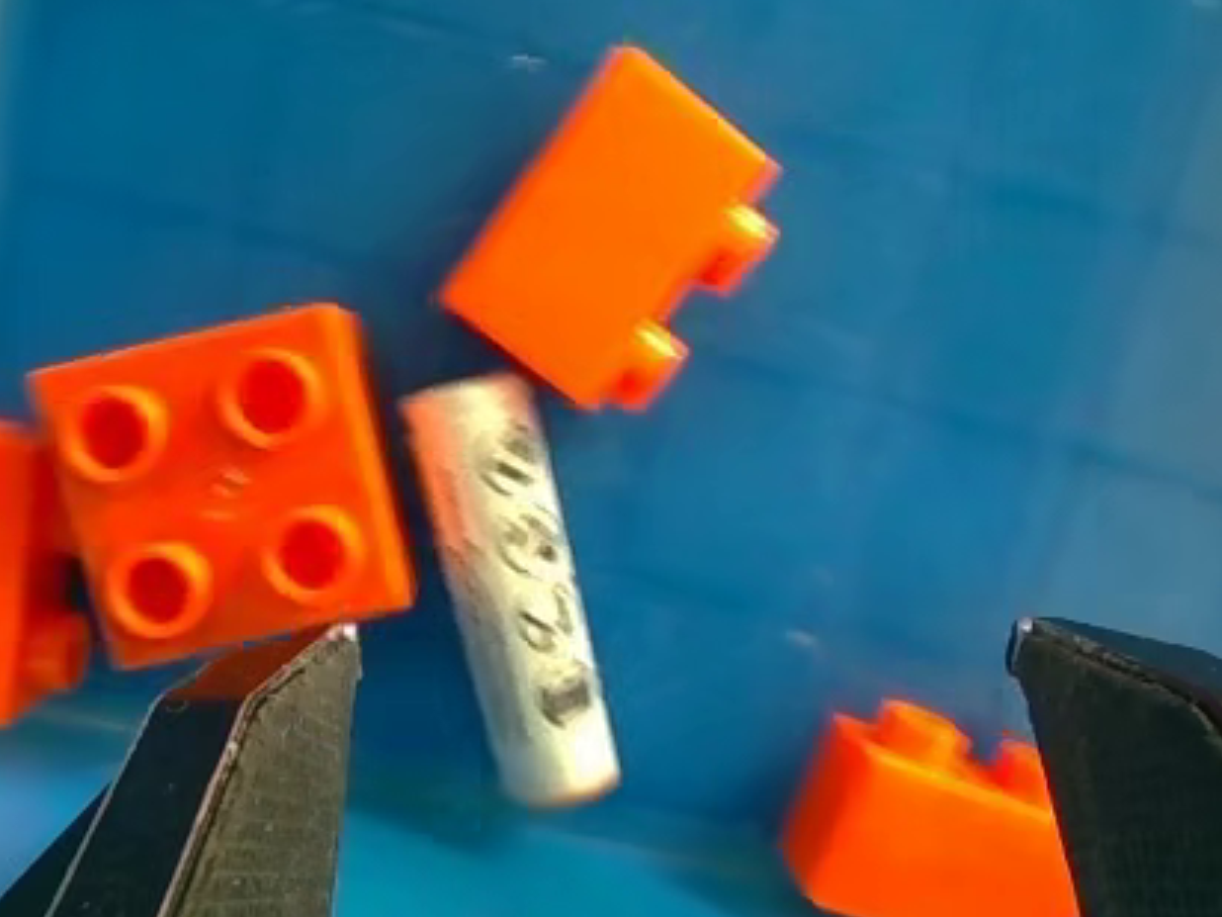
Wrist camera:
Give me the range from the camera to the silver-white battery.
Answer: It's about 12.7 centimeters away.
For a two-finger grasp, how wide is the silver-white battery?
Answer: That'd be about 1.4 centimeters.
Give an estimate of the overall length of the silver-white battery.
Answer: Looks like 4.8 centimeters.
